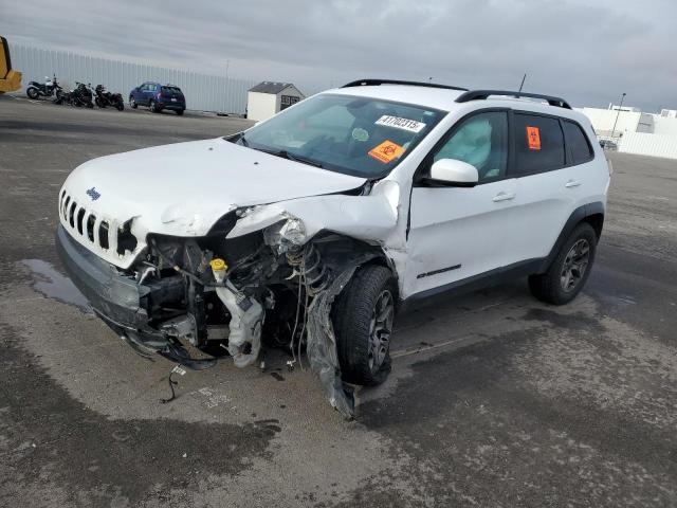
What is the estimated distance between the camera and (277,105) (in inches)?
1560

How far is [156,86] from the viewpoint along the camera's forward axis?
105 ft

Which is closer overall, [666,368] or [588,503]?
[588,503]

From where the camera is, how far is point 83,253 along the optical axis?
10.8 feet

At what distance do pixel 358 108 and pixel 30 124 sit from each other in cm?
1567

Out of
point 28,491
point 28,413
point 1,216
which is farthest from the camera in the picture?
point 1,216

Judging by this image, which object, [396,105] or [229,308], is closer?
[229,308]

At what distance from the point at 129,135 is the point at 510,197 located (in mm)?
15028

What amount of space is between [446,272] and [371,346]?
2.99 feet

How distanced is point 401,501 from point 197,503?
94 cm

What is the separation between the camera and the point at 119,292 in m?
2.93

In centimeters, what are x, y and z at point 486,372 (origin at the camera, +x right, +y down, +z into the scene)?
(104, 83, 413)

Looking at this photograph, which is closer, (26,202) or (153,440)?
(153,440)

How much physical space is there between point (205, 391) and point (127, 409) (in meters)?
0.46

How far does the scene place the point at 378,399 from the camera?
11.8ft

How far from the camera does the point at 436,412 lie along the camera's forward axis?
11.6 feet

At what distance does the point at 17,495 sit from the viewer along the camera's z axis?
8.29ft

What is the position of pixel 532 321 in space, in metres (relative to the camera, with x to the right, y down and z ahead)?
(1.74, 0.60, 5.25)

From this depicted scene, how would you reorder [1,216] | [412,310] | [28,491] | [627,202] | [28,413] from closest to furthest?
[28,491] < [28,413] < [412,310] < [1,216] < [627,202]

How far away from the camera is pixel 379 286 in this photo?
11.3ft

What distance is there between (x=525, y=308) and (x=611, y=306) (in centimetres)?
107

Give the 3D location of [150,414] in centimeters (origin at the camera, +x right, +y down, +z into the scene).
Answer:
(-103, 88, 321)

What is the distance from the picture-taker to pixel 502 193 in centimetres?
437
